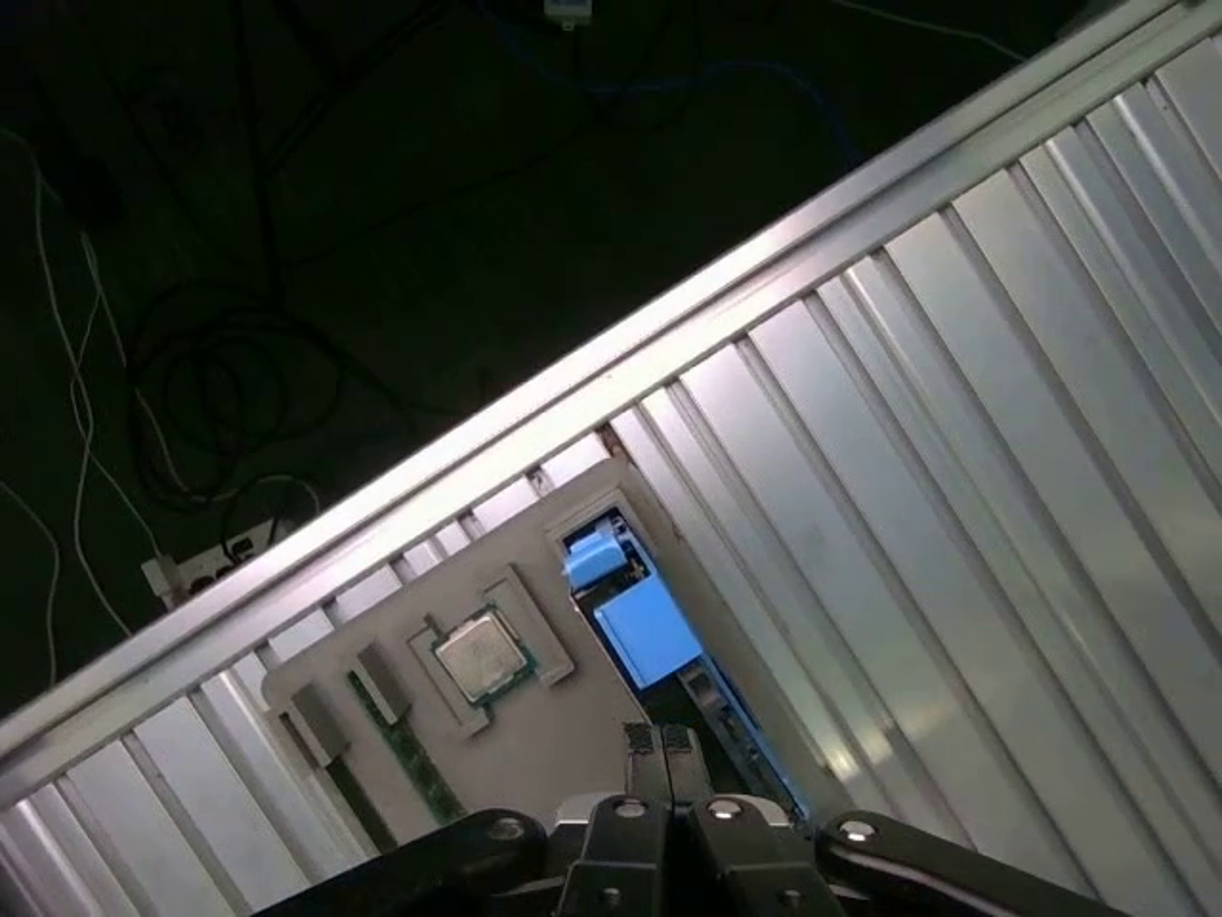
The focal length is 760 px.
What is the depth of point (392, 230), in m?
1.183
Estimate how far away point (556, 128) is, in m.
1.185
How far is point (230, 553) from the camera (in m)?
1.188
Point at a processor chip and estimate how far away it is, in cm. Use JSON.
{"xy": [482, 654], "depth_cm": 34.9}
